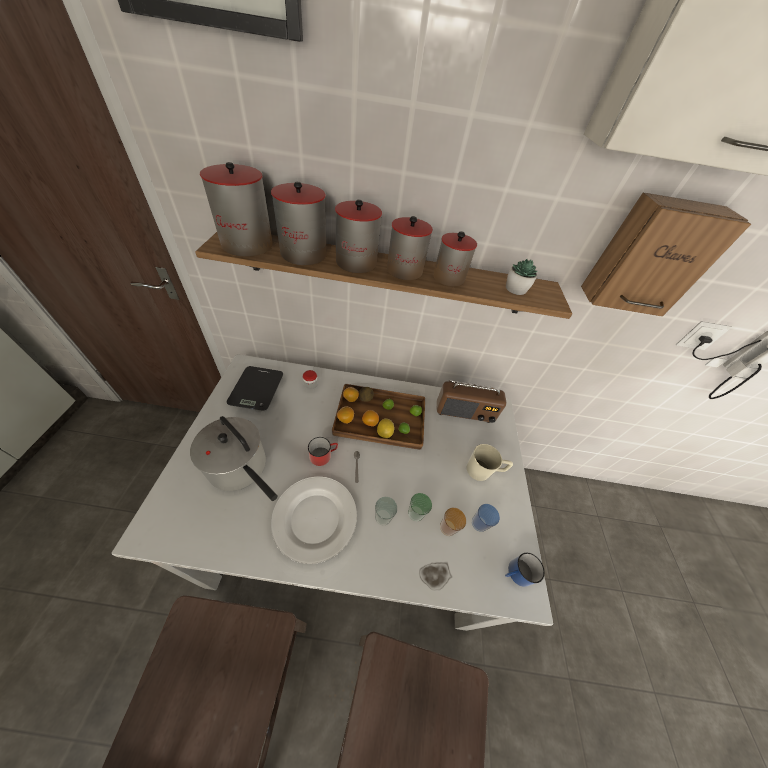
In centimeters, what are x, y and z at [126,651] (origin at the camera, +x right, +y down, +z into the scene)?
(-107.9, 112.1, 131.7)

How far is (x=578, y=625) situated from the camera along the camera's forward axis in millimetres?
1552

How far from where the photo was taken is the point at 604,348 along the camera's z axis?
1.298 metres

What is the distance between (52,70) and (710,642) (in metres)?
3.386

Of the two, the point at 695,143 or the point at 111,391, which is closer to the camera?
the point at 695,143

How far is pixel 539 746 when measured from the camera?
1.270 meters

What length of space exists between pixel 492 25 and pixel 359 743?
1880 mm

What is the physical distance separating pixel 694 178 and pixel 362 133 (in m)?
0.907

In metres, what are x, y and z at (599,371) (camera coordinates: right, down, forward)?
(0.955, -0.055, 1.394)

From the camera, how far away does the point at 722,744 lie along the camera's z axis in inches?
52.47

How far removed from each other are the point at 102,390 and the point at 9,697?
145.1 cm

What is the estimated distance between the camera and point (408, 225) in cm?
93.2

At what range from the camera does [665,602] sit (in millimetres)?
1661

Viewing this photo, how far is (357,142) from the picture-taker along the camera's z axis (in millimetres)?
879

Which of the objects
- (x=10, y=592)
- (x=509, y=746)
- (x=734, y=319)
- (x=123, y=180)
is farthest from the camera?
(x=10, y=592)

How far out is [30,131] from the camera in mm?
970

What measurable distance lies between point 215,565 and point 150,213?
1201 mm

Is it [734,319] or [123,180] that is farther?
[734,319]

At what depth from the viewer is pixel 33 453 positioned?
1.789 m

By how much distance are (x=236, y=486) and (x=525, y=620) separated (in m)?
0.971

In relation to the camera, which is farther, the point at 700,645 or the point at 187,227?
the point at 700,645

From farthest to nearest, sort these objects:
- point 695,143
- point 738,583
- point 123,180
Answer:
point 738,583 > point 123,180 > point 695,143

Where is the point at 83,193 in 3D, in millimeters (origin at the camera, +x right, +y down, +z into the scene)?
(-1044, -662, 1093)
